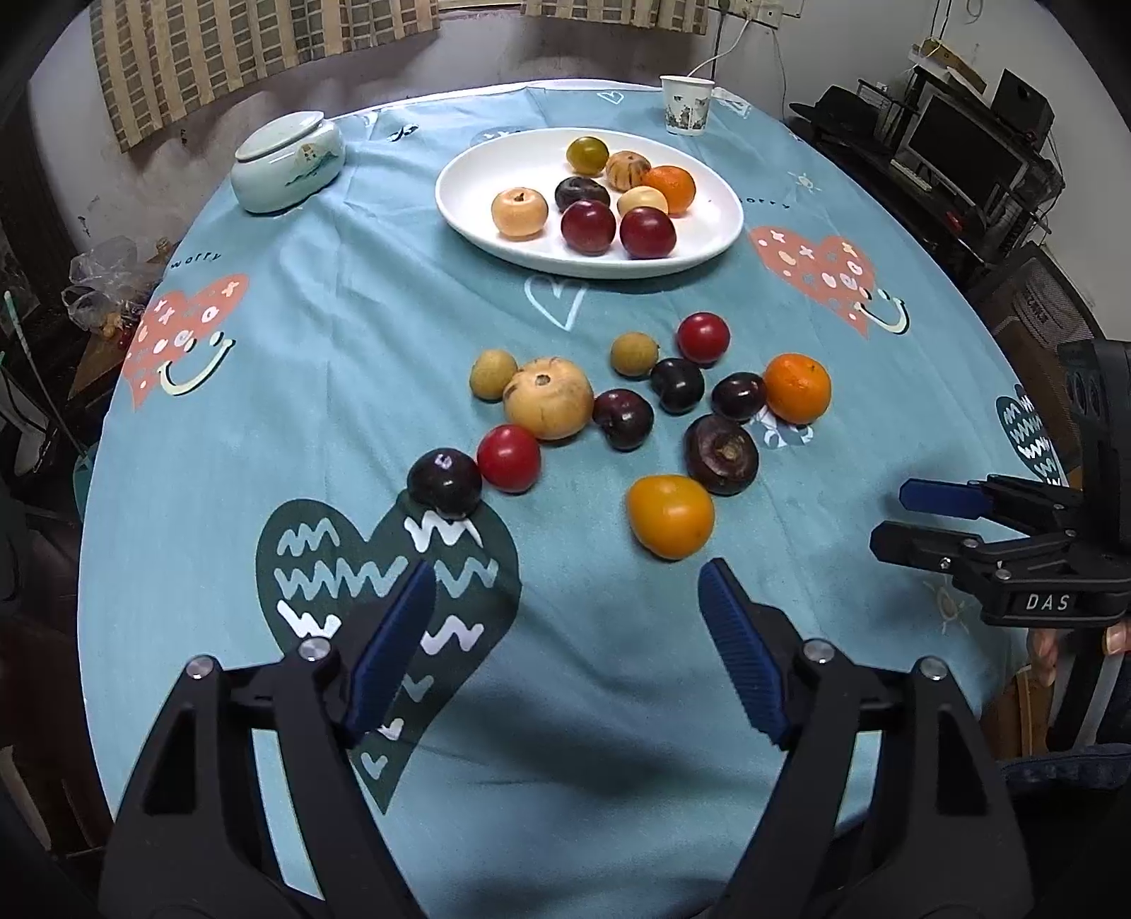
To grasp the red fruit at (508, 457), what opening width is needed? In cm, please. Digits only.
3.1
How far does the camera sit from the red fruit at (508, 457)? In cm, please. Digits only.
19.5
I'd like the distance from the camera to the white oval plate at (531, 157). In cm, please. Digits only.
35.3
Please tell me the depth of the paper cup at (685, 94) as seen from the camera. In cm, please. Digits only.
39.3
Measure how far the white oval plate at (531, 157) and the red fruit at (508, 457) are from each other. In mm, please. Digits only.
327
